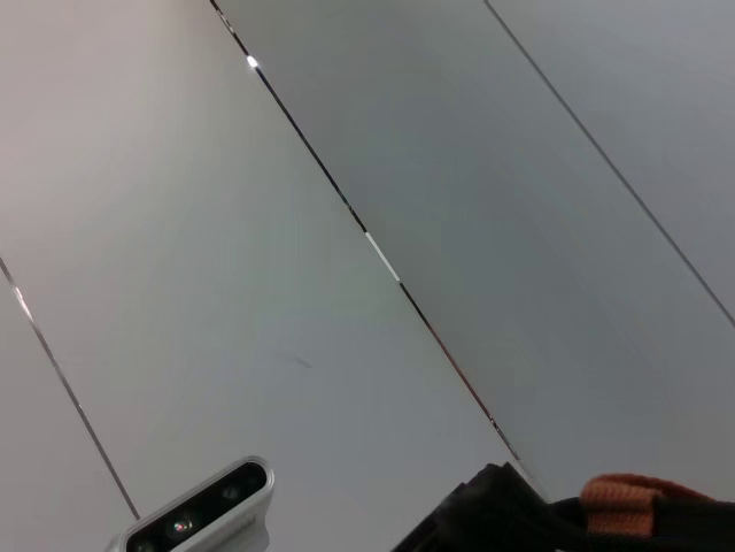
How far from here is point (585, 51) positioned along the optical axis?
52.2cm

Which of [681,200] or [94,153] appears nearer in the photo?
[681,200]

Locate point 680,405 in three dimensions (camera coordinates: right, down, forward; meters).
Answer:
(0.272, 0.114, 0.627)

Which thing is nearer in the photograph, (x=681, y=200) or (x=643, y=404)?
(x=681, y=200)

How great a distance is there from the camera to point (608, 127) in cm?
54.0

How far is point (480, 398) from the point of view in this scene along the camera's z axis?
900mm

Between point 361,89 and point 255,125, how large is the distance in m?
0.216

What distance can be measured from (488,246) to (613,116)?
24.0 centimetres

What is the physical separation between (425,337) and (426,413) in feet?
0.325

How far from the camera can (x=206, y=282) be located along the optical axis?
87.1 centimetres

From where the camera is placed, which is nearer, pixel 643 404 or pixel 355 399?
pixel 643 404

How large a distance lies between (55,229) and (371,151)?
1.290 feet

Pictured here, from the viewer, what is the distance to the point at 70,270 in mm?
836

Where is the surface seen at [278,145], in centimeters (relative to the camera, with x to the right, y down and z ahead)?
(-13.3, -18.1, 95.5)

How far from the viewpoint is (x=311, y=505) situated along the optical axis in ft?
2.660

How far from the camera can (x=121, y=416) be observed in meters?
0.795

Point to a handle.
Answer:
[626,504]

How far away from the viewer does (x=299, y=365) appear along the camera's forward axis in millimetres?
863
